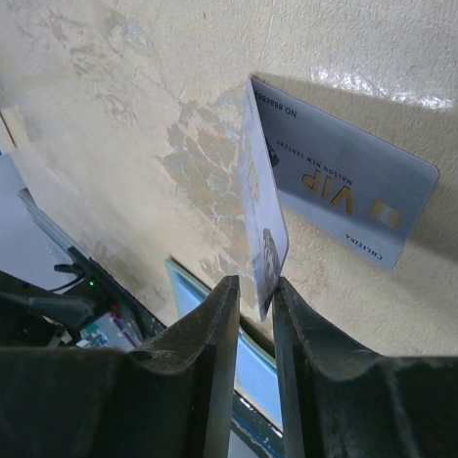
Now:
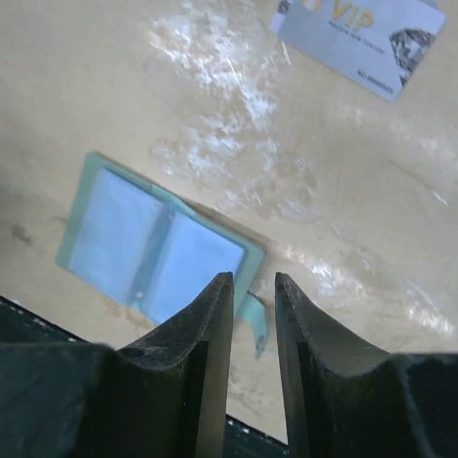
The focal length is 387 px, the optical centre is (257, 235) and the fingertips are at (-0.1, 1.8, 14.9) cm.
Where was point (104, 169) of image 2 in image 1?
[176, 274]
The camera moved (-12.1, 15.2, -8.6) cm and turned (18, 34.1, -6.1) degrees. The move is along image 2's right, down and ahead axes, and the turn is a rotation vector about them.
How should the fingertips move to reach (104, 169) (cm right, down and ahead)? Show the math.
Same point in image 1: (176, 274)
Lens distortion: small
With the camera's turn undone = (176, 274) rotated by (-18, -34.1, 6.1) degrees = (-192, 427)
Disparity in x = -192 - 104 = -296 px
Pixels from centre = -192 - 257 = -449 px
Depth = (focal length * move right - pixels from centre * move ahead) / disparity = (387 * (-12.1) - (-449) * (-8.6)) / (-296) = (-4682.7 - 3861.4) / (-296) = -8544.1 / (-296) = 28.9 cm
Right of the camera = (x - centre x) * depth / focal length = (104 - 257) * 28.9 / 387 = -11.4 cm
Down from the camera = (y - centre y) * depth / focal length = (169 - 235) * 28.9 / 387 = -4.9 cm
Offset = (right, down, depth) - fingertips = (-11.4, -4.9, 28.9) - (-0.1, 1.8, 14.9) = (-11.3, -6.7, 14.0) cm
Between the fingers? no
